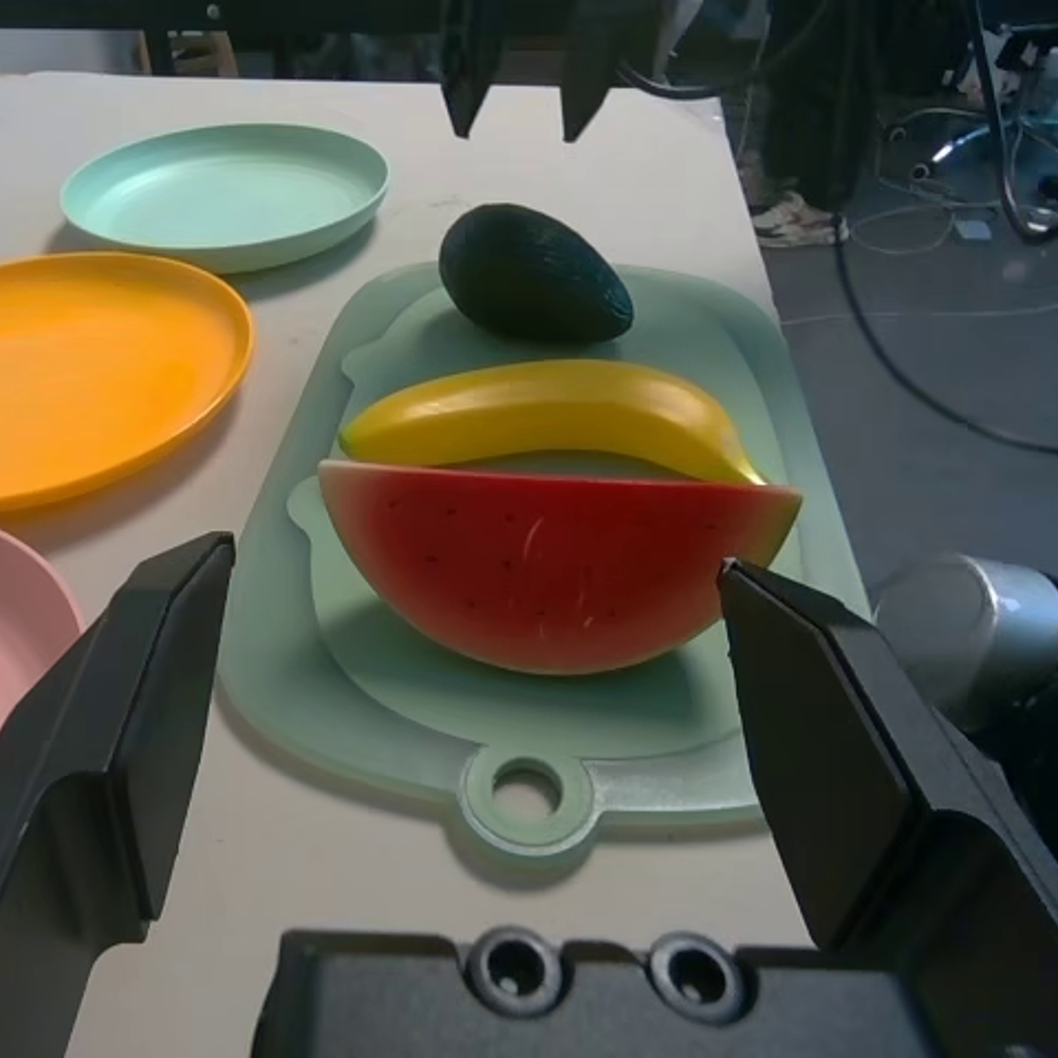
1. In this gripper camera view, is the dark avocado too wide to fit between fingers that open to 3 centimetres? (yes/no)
Yes
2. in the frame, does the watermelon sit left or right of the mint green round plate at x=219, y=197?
right
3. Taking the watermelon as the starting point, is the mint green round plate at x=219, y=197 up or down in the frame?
up
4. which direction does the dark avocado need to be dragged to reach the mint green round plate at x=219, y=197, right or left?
left
